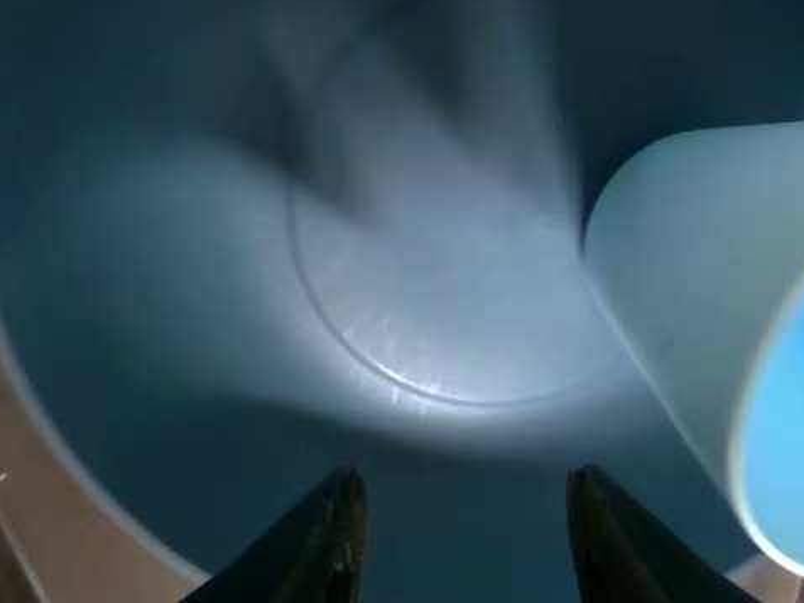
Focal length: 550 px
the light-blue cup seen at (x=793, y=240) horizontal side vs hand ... Right.
